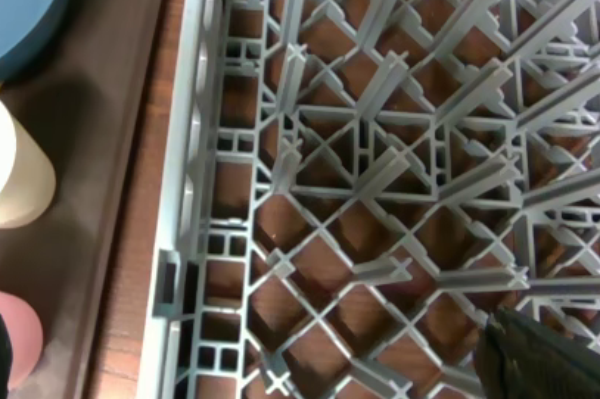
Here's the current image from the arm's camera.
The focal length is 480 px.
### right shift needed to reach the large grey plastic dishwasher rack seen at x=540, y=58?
Yes

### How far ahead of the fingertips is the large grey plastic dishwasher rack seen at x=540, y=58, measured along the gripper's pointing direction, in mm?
Around 259 mm forward.

